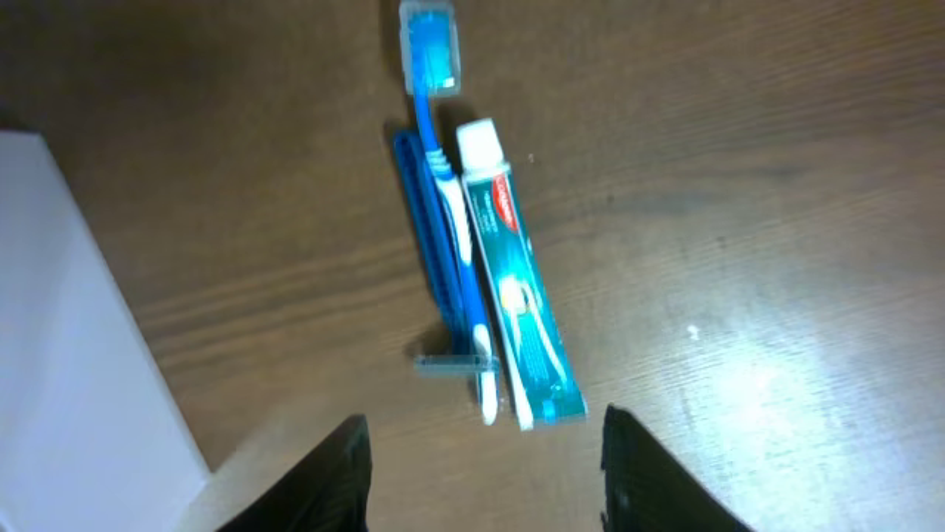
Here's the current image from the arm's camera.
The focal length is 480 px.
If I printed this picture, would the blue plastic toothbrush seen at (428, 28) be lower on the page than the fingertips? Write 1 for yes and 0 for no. 0.
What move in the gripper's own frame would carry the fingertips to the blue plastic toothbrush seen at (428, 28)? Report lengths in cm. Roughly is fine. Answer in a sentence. Using the gripper's own axes, the move from the fingertips to the blue plastic toothbrush seen at (428, 28) is 2 cm left, 8 cm up and 15 cm forward.
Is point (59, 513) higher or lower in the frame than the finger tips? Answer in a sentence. In the frame, point (59, 513) appears lower than the finger tips.
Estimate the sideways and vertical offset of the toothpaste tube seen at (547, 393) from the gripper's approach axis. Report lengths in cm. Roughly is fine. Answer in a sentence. In gripper coordinates, pointing the fingers straight at the toothpaste tube seen at (547, 393) calls for a shift of 4 cm right and 8 cm down.
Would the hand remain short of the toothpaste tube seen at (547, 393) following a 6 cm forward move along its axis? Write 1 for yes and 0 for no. 1
